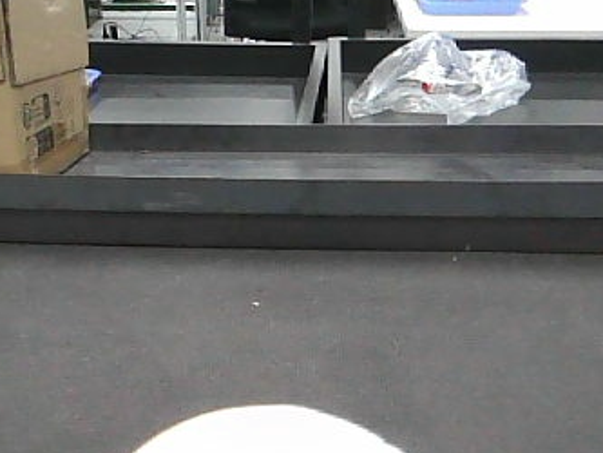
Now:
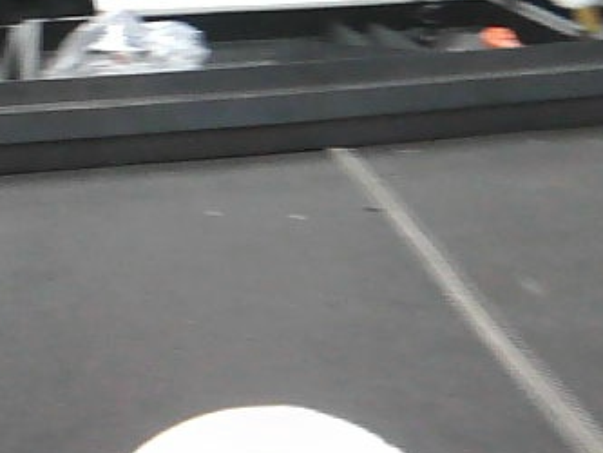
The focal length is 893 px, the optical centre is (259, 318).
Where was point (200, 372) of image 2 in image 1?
[200, 376]
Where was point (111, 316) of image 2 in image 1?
[110, 319]
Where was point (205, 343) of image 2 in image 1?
[205, 347]
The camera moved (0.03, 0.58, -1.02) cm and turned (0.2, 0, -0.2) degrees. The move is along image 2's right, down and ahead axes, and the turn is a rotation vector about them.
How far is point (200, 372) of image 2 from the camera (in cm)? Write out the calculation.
In image 1: (200, 376)
Lens distortion: small
Corrected for the turn = (200, 376) rotated by (-0.2, 0, 0.2) degrees = (200, 379)
Disparity in y = 379 - 372 = 7 px, too small to triangulate
Estimated depth ~ 73.0 cm
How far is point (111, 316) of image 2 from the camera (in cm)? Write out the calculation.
In image 1: (110, 319)
Lens distortion: small
Corrected for the turn = (110, 319) rotated by (-0.2, 0, 0.2) degrees = (110, 322)
Disparity in y = 322 - 316 = 6 px, too small to triangulate
Estimated depth ~ 78.6 cm
